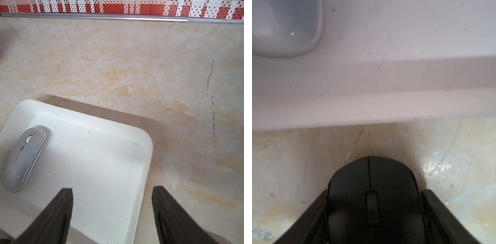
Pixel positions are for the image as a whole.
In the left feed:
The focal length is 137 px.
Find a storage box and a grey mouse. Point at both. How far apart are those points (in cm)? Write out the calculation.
Storage box: pixel (104, 169), depth: about 23.4 cm
Grey mouse: pixel (24, 158), depth: about 24.5 cm
Difference in the image plane: about 14.5 cm
Depth difference = 24.5 - 23.4 = 1.1 cm
Straight-line distance = sqrt(difference in the image plane^2 + depth difference^2) = sqrt(14.5^2 + 1.1^2) = 14.5 cm
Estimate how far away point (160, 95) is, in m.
0.27
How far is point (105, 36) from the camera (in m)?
0.36
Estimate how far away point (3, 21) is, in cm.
50.5
